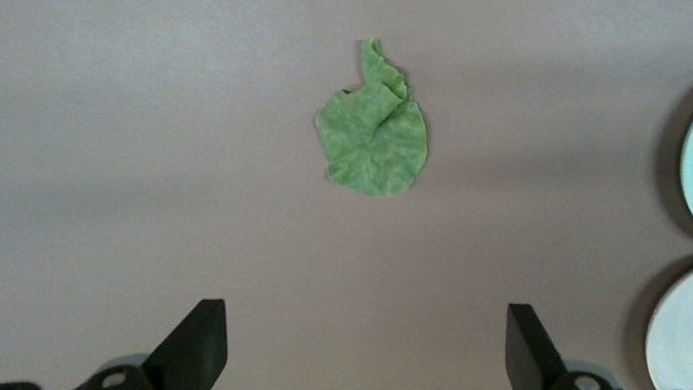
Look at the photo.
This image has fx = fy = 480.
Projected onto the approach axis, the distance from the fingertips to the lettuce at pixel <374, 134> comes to 30.0 cm.
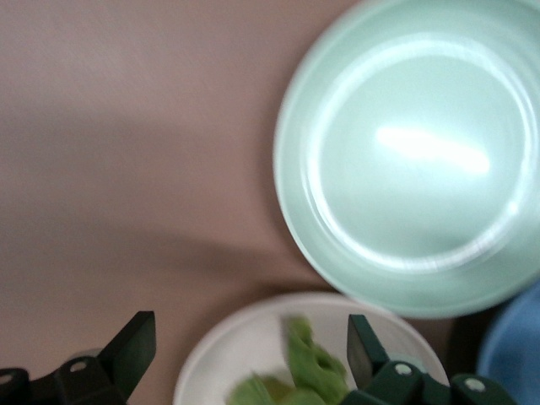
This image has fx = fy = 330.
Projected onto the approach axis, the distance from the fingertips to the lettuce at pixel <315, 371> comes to 6.1 cm.
